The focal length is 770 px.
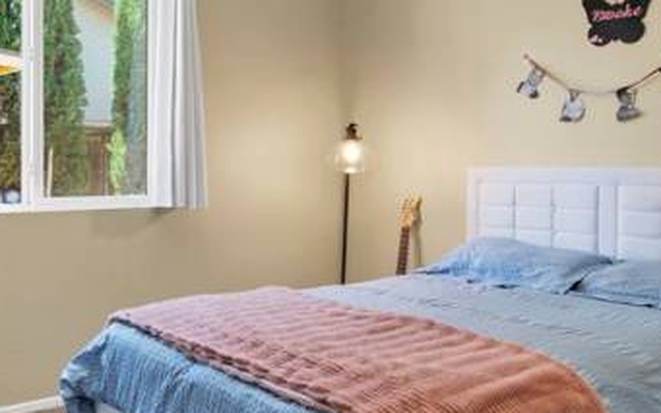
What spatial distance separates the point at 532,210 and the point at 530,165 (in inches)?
9.4

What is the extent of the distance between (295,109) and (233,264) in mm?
1016

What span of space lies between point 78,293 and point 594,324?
239 cm

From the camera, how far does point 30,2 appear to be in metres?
3.60

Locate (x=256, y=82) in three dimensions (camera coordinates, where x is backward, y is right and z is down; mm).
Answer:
(-4444, -433, -726)

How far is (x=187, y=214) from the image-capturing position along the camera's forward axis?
4.16 m

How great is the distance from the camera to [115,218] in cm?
388

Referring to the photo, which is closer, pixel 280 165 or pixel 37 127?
pixel 37 127

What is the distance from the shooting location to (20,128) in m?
3.62

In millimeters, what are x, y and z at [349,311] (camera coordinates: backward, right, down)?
(-2794, 65, 372)

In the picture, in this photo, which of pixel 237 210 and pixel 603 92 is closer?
pixel 603 92

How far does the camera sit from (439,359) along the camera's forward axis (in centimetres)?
219

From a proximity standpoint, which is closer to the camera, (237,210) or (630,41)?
(630,41)

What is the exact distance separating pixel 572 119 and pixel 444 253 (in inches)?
42.2

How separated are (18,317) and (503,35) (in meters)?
2.80

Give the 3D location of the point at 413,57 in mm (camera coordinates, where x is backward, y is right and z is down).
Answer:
(-4502, 480, -875)

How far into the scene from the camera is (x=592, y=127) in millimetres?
3701

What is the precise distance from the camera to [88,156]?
387cm

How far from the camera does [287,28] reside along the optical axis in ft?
15.1

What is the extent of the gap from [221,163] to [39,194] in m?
1.04

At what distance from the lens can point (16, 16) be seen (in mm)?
3575
